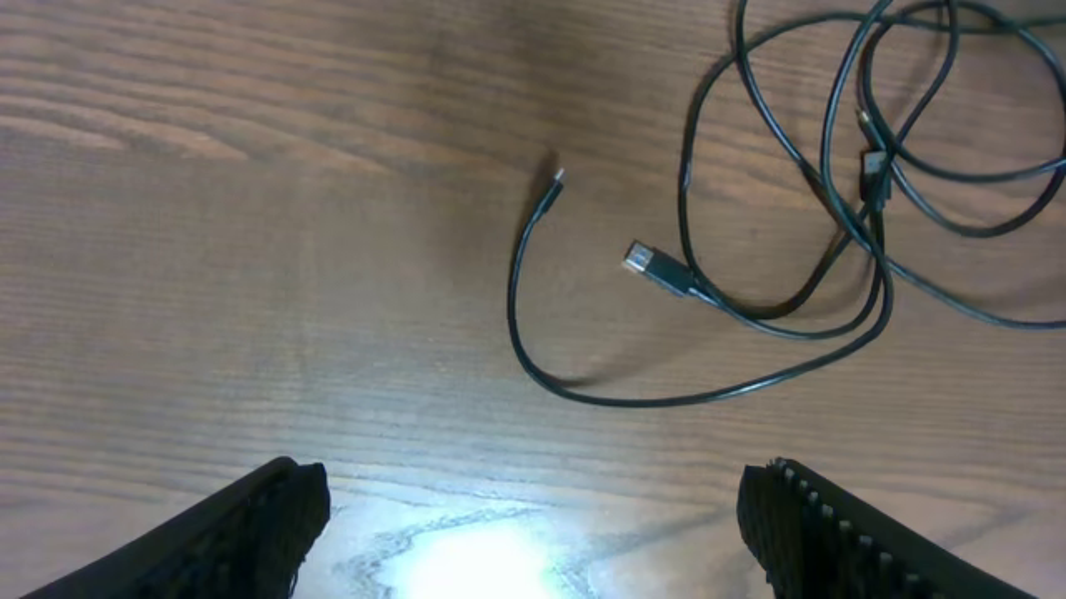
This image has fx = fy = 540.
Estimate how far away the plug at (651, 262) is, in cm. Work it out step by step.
True size ≈ 4.4 cm
Endpoints: (628, 249), (692, 287)
Apparent size = √((692 - 628)² + (287 - 249)²) = 74 px
Depth = focal length · true size / apparent size = 540 · 4.4 / 74 = 32.1 cm
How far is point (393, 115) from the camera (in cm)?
29.9
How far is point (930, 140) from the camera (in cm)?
34.5
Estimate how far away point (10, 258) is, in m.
0.269
